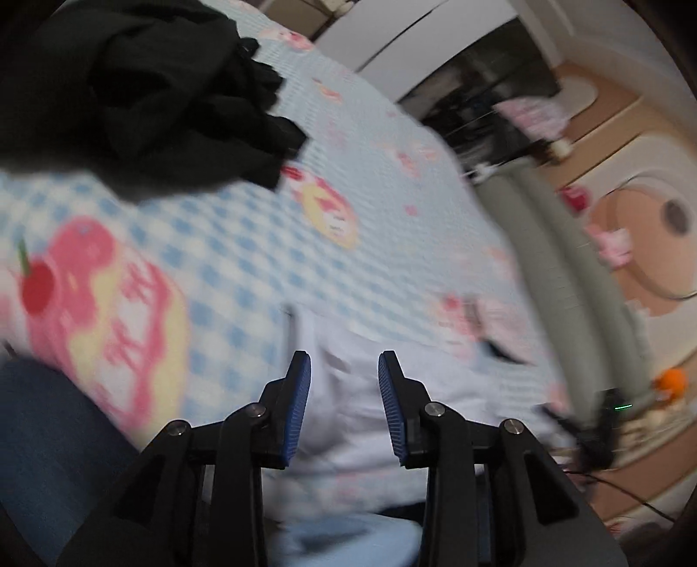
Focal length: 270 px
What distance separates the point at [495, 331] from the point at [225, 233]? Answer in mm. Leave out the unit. 570
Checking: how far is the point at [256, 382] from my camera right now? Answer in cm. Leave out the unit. 16.5
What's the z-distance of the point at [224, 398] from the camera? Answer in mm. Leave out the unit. 141
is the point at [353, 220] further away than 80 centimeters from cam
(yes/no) No.
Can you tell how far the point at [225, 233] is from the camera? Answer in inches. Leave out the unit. 7.9
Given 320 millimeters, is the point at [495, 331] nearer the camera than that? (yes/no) No.
